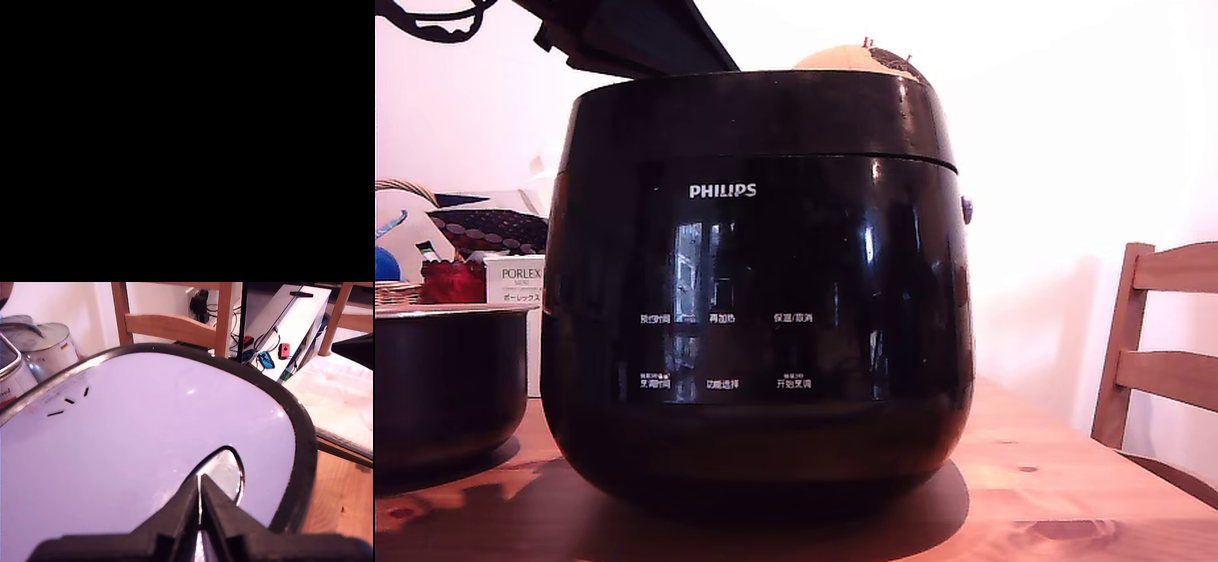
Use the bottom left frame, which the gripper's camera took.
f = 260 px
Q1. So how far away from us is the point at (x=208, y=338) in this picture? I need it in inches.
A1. Approximately 21.4 inches.

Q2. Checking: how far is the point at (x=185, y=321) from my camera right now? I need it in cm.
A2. That's 53.7 centimeters.

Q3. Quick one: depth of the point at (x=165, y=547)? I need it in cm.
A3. 6.4 centimeters or so.

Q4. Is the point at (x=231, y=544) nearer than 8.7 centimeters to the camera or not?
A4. Yes.

